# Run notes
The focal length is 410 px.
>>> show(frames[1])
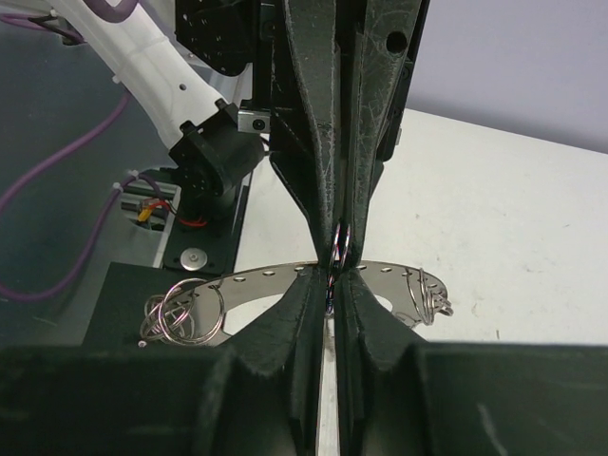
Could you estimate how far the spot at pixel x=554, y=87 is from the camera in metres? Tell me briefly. It's about 0.668 m away.
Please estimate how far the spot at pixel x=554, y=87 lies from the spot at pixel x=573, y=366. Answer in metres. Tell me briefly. I get 0.797 m.
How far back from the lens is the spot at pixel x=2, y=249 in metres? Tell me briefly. That's 0.467 m.
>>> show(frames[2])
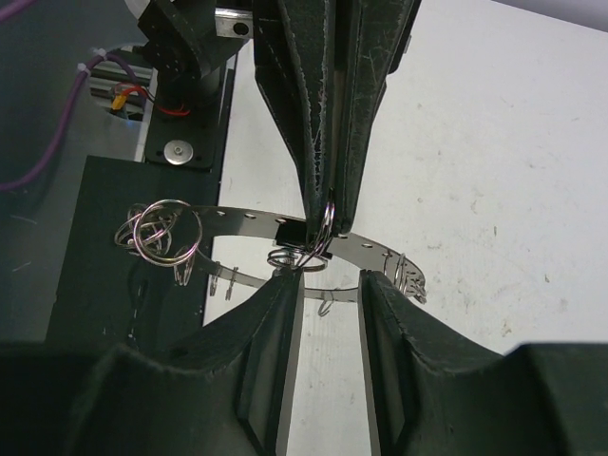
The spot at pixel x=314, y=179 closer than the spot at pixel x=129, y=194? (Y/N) Y.
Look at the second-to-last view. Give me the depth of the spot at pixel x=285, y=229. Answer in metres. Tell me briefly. I'd say 0.544 m.
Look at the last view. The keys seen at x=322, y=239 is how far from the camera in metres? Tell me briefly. Somewhere near 0.134 m.
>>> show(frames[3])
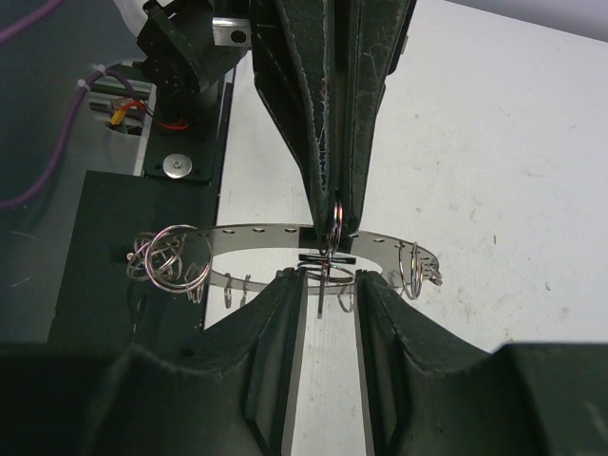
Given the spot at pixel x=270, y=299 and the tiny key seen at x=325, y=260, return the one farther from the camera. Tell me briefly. The tiny key seen at x=325, y=260 is the farther one.
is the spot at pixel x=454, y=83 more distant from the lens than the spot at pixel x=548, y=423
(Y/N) Y.
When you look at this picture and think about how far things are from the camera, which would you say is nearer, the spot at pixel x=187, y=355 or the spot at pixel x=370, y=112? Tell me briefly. I'd say the spot at pixel x=187, y=355.
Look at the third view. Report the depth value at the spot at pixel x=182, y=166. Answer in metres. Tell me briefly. Close to 0.456 m.
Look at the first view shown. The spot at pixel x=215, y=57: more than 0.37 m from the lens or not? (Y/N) N.
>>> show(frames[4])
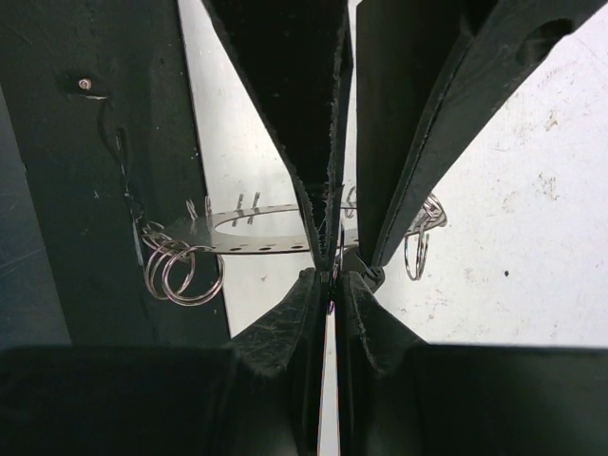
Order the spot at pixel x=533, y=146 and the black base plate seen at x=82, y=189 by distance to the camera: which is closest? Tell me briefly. That would be the black base plate seen at x=82, y=189.
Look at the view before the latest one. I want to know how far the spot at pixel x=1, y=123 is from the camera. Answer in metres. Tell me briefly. Its depth is about 0.441 m.
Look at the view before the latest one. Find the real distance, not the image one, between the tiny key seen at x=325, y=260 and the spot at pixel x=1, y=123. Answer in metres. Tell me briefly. They're about 0.450 m apart.
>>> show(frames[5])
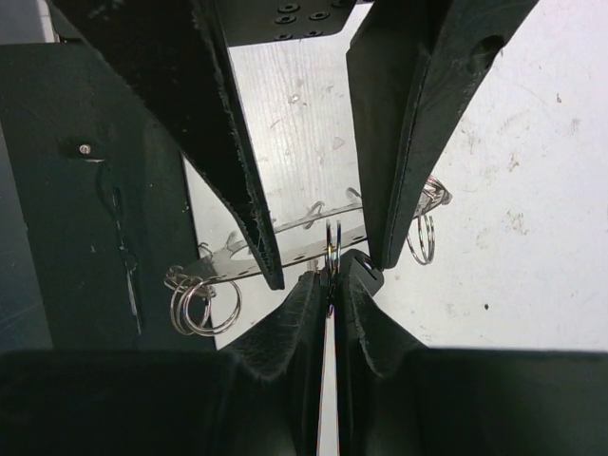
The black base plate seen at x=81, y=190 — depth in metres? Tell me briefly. Maybe 0.366 m.
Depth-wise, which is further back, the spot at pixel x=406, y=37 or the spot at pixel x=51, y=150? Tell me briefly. The spot at pixel x=51, y=150 is more distant.
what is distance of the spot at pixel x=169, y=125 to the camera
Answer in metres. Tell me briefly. 0.082 m or so.
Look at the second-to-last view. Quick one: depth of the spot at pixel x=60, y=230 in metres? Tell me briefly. It's 0.351 m away.
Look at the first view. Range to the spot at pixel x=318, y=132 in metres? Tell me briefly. 0.141 m from the camera.
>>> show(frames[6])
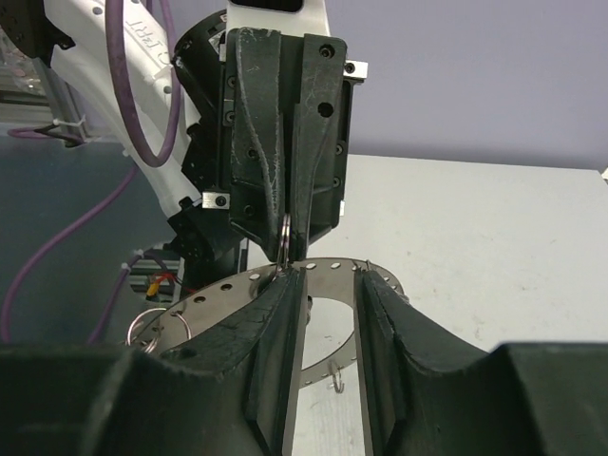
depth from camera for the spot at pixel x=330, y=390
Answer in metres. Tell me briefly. I'd estimate 0.485 m.
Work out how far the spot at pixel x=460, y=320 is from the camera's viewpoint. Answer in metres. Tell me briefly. It's roughly 0.560 m from the lens.
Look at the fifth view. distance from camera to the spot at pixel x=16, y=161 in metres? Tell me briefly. Looks like 0.356 m.
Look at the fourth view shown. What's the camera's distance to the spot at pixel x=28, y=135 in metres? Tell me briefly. 0.330 m, roughly.
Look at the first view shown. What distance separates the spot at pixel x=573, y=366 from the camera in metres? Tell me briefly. The camera is 0.031 m from the spot at pixel x=573, y=366.
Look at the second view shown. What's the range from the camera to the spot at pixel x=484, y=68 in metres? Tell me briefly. 0.589 m from the camera.
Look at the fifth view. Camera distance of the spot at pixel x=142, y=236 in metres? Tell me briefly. About 0.381 m from the camera.
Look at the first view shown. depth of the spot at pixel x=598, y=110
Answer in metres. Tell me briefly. Roughly 0.695 m.
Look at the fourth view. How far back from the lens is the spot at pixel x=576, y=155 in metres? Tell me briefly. It's about 0.421 m away.
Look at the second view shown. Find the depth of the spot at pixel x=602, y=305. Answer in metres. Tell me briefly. It's roughly 0.519 m from the lens.
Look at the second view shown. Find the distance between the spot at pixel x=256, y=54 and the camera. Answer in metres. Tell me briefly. 0.161 m.
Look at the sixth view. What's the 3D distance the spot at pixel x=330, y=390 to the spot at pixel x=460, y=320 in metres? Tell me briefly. Around 0.211 m, point to point.
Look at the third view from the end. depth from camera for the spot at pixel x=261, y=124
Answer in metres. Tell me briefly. About 0.357 m from the camera.
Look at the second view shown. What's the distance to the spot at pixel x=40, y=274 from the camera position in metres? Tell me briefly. The depth is 0.401 m.
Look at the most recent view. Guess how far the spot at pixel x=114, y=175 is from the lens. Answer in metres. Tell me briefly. 0.676 m or so.
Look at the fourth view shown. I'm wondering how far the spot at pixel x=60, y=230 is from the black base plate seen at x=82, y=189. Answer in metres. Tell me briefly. About 0.039 m, straight-line.
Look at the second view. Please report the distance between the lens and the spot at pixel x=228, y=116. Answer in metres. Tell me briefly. I'd estimate 0.486 m.
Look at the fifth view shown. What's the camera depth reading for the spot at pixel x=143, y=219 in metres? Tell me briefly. 0.379 m, roughly.
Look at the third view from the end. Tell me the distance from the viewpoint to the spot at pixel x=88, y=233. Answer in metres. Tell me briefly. The camera is 0.354 m from the spot at pixel x=88, y=233.
